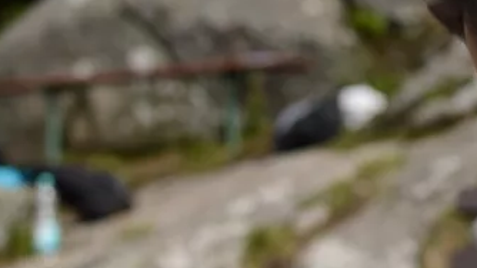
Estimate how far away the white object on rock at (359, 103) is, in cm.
580.1
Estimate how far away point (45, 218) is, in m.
5.125
